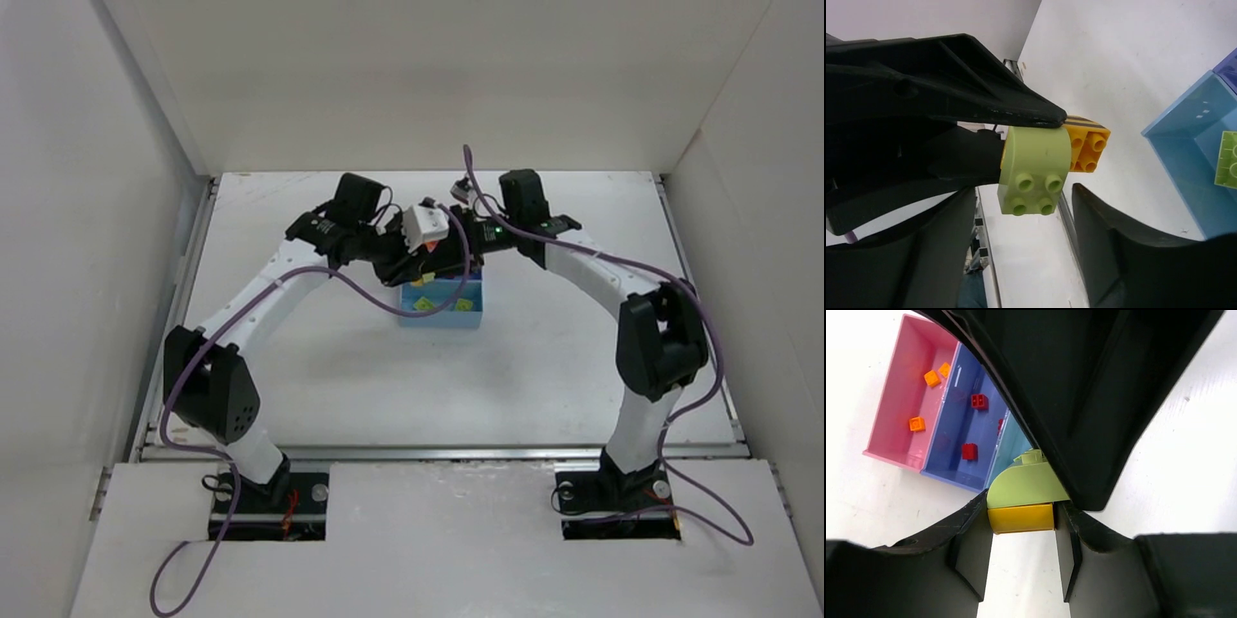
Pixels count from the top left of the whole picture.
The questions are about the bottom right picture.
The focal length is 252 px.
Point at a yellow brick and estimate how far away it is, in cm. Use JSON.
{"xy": [1020, 517], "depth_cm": 12.1}
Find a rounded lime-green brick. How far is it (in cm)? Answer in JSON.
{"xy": [1024, 484], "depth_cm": 11.6}
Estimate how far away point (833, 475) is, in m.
0.368
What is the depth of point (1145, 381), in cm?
7.9
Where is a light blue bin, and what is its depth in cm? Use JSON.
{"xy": [1009, 446], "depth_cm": 30.8}
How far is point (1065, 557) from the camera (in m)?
0.094
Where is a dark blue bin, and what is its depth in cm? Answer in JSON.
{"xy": [951, 425], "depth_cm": 30.7}
